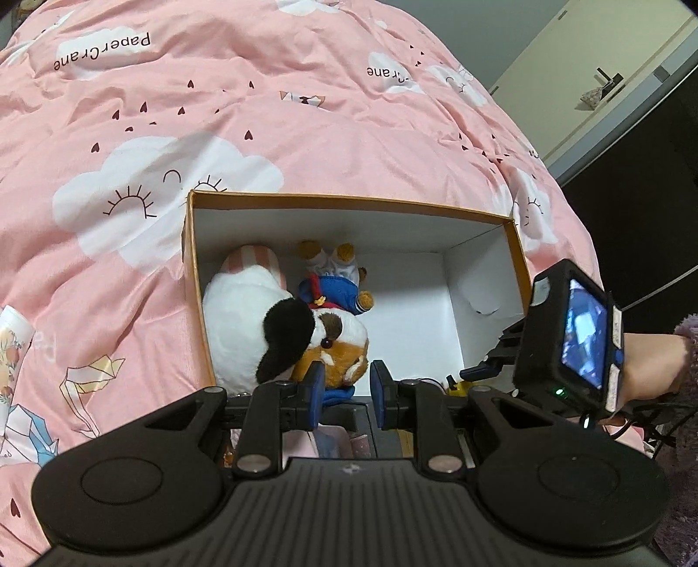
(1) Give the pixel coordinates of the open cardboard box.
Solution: column 349, row 203
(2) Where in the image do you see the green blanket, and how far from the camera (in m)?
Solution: Green blanket not found
